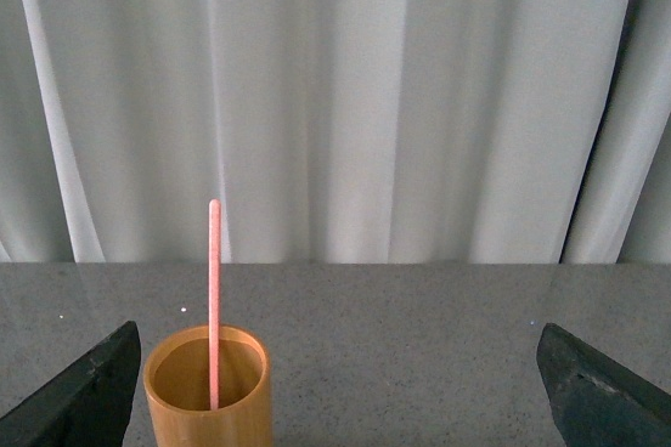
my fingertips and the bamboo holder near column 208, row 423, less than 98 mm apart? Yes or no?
no
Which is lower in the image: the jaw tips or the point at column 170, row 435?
the point at column 170, row 435
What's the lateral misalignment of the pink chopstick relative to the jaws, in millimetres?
left: 62 mm
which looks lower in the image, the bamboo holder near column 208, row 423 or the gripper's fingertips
the bamboo holder near column 208, row 423
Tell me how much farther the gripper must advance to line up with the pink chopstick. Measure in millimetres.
190 mm
